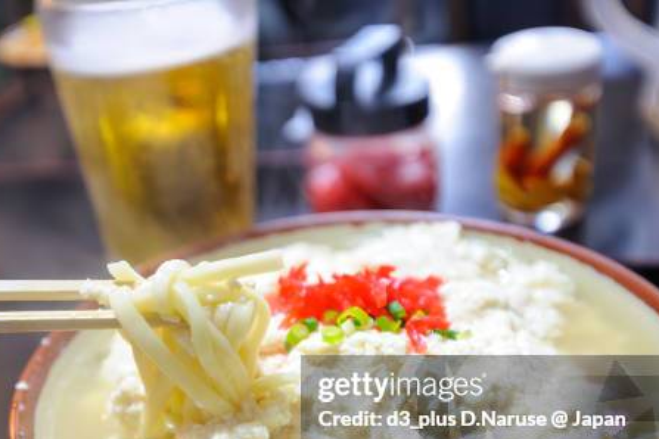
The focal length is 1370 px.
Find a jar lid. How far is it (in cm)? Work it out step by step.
Pixel: (364, 86)
Opposite edges: (300, 95), (425, 78)
Size in the image = √((425 - 300)² + (95 - 78)²) = 126 px
Physical size ≈ 6.0 cm
Distance from the camera = focal length · physical size / size in the image = 1370 · 6.0 / 126 = 65.2 cm
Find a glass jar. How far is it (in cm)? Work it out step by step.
Pixel: (546, 124)
Opposite edges: (541, 230), (550, 28)
Size in the image = √((550 - 541)² + (230 - 28)²) = 202 px
Physical size ≈ 10.0 cm
Distance from the camera = focal length · physical size / size in the image = 1370 · 10.0 / 202 = 67.8 cm
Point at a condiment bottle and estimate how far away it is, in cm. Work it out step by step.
Pixel: (367, 127)
Opposite edges: (361, 30), (375, 206)
Size in the image = √((375 - 361)² + (206 - 30)²) = 177 px
Physical size ≈ 8.6 cm
Distance from the camera = focal length · physical size / size in the image = 1370 · 8.6 / 177 = 66.6 cm
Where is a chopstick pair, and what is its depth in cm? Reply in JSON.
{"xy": [15, 295], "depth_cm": 49.8}
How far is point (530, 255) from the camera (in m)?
0.550
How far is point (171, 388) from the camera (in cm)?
49.2
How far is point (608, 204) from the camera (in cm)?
69.1
